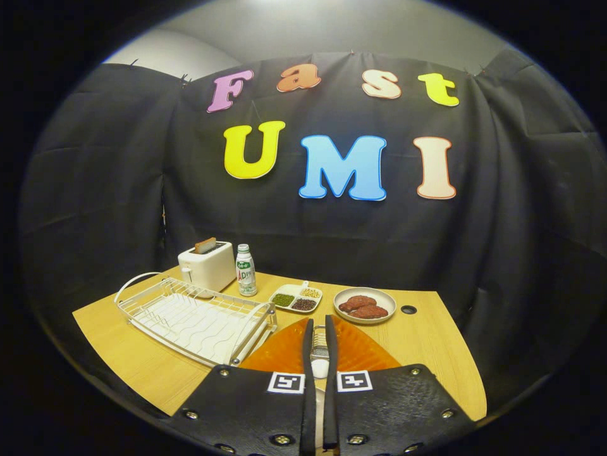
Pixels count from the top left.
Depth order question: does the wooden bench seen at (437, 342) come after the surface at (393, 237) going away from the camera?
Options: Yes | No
No
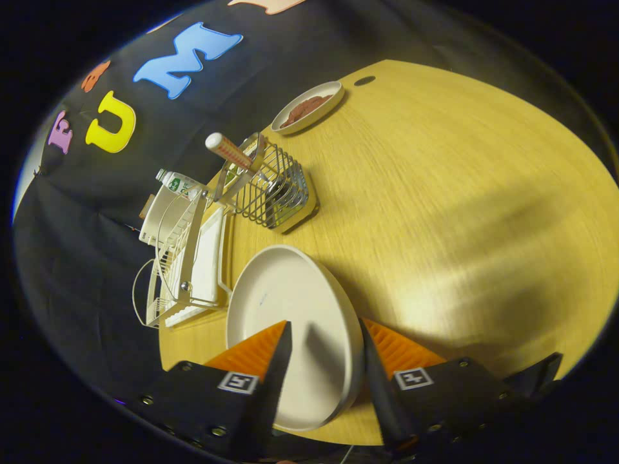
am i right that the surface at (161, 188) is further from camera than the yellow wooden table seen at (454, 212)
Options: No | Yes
Yes
